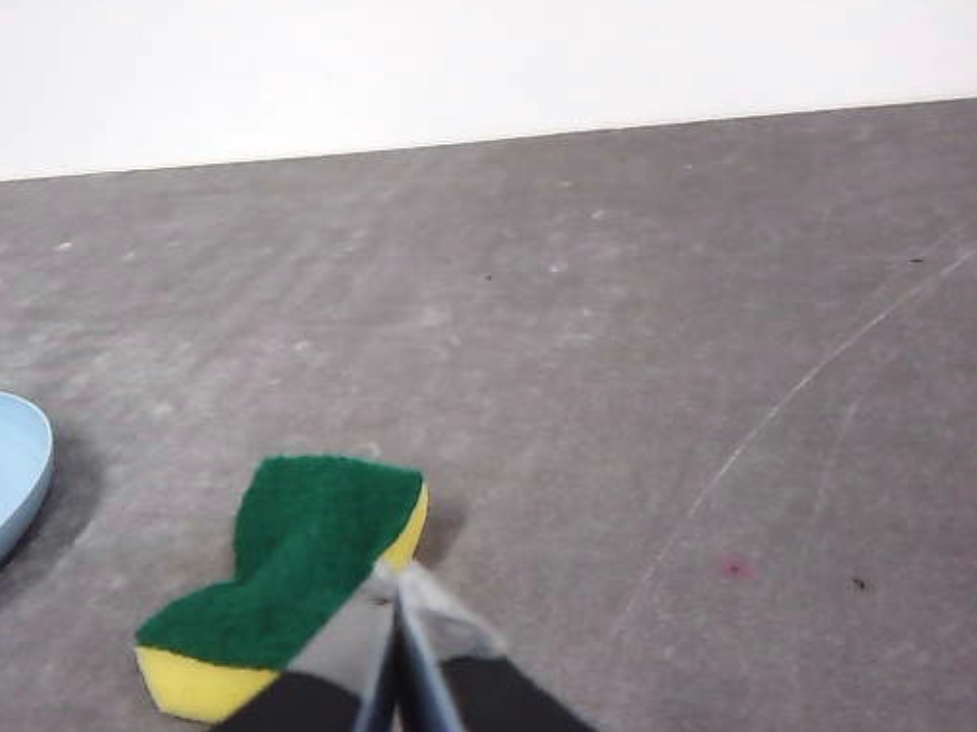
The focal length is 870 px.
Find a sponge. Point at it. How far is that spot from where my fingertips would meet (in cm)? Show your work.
Where the fingertips would meet: pixel (398, 590), depth: about 13.4 cm
Sponge: pixel (320, 513), depth: about 30.4 cm
Ahead = object depth - fingertip depth = 30.4 - 13.4 = 17.0 cm
Right of the fingertips: about -2.7 cm
Down from the fingertips: about 0.6 cm
Distance = sqrt(ahead^2 + right^2 + down^2) = sqrt(17.0^2 + (-2.7)^2 + 0.6^2) = 17.2 cm
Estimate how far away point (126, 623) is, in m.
0.32
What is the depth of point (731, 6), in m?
0.67
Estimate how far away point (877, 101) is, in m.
0.69
